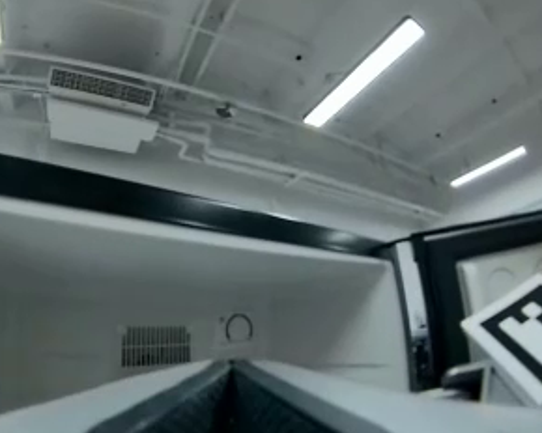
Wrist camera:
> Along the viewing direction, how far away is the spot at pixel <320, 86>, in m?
3.076m.
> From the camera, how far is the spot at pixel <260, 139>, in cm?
326.1cm.
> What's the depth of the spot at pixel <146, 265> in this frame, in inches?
7.2in.
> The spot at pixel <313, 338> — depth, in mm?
358mm.
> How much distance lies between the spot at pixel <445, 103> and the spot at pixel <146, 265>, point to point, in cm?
432.6cm.
